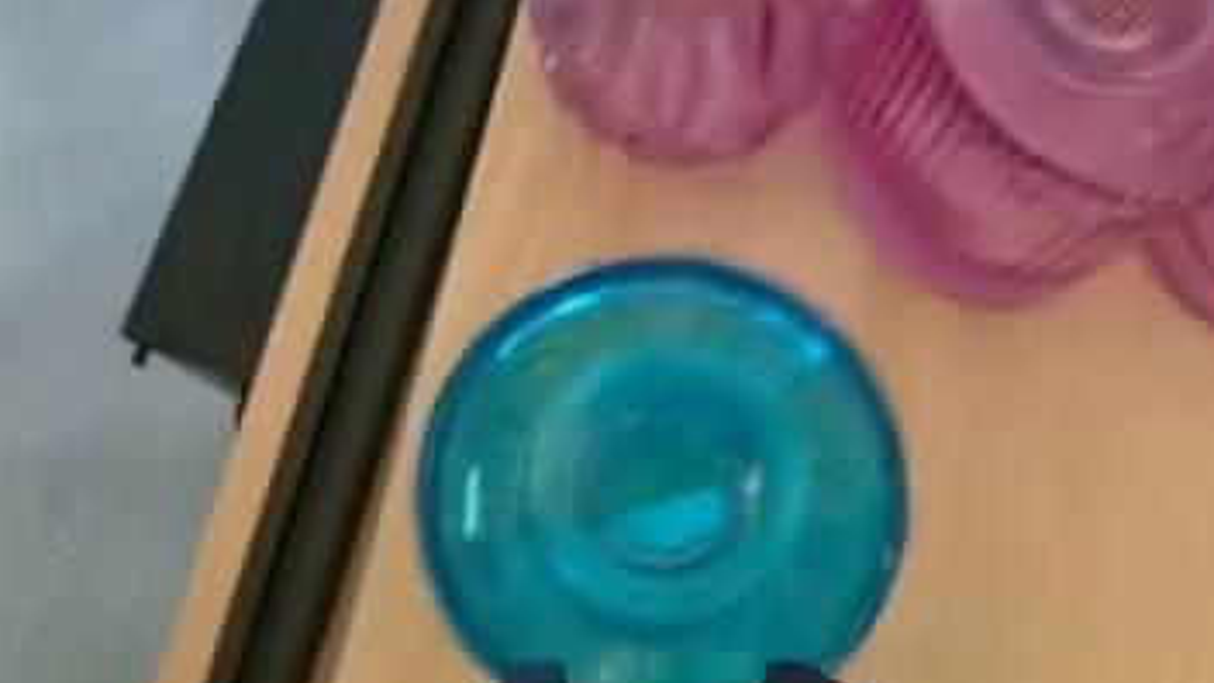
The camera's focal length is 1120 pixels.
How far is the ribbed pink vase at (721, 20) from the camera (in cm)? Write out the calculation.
Actual span ≈ 5.4 cm
Edge pixels: (532, 20), (846, 20)
Apparent span = 846 - 532 = 314 px
Distance from the camera = focal length · actual span / apparent span = 1120 · 5.4 / 314 = 19.3 cm
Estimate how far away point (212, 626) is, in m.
0.263
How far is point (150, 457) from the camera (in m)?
1.117
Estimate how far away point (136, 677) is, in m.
1.103
